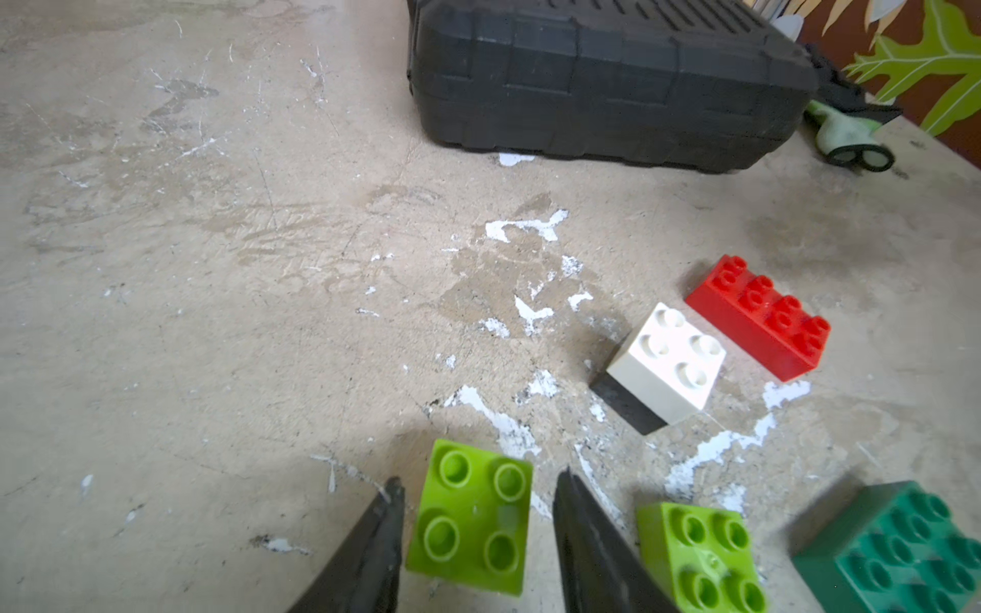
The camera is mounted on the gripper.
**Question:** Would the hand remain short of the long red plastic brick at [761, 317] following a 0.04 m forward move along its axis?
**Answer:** Yes.

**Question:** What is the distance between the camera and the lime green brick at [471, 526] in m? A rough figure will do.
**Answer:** 0.09 m.

